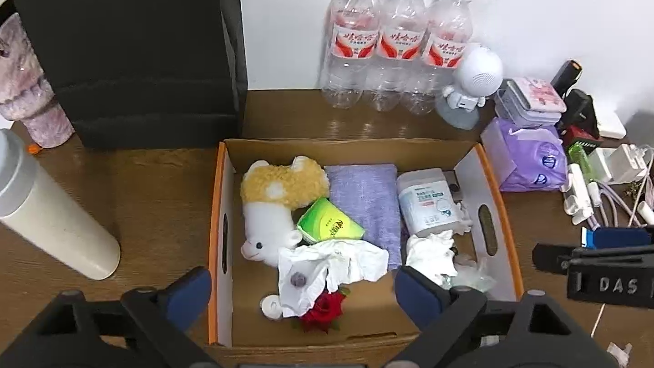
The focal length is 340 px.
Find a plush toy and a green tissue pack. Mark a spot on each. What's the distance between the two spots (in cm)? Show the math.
Plush toy: pixel (276, 196), depth ≈ 36.6 cm
Green tissue pack: pixel (329, 224), depth ≈ 36.9 cm
Gap across the image ≈ 6.5 cm
Depth gap = 36.9 - 36.6 = 0.3 cm
Total distance = √(gap across the image² + depth gap²) = √(6.5² + 0.3²) = 6.5 cm
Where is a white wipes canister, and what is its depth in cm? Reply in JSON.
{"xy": [426, 201], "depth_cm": 38.5}
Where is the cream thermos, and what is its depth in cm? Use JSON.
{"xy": [42, 201], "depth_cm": 22.2}
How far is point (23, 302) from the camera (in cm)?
32.5
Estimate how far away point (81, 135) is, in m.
0.416
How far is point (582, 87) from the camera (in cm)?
50.2
